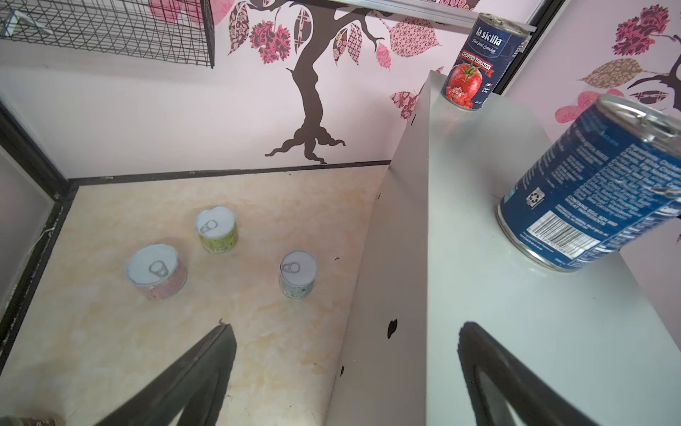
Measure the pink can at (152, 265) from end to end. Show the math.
Actual span ≈ 9.2 cm
Endpoints: (144, 248), (168, 297)
Span in pixels = sqrt((168 - 144)^2 + (297 - 248)^2) = 55 px
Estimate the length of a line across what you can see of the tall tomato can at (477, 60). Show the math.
Actual span ≈ 7.1 cm
Endpoints: (460, 51), (503, 73)
Span in pixels = sqrt((503 - 460)^2 + (73 - 51)^2) = 48 px
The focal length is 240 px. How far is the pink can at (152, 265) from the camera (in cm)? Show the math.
Depth = focal length * actual span / span in pixels = 240 * 9.2 / 55 = 40.1 cm
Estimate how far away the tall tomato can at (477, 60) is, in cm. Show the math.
Depth = focal length * actual span / span in pixels = 240 * 7.1 / 48 = 35.5 cm
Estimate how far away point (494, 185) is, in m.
0.275
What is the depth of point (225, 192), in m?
0.614
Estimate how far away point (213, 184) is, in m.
0.622
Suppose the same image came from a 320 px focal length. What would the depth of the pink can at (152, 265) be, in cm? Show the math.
Depth = focal length * actual span / span in pixels = 320 * 9.2 / 55 = 53.5 cm
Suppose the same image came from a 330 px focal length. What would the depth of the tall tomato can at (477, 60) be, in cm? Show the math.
Depth = focal length * actual span / span in pixels = 330 * 7.1 / 48 = 48.8 cm
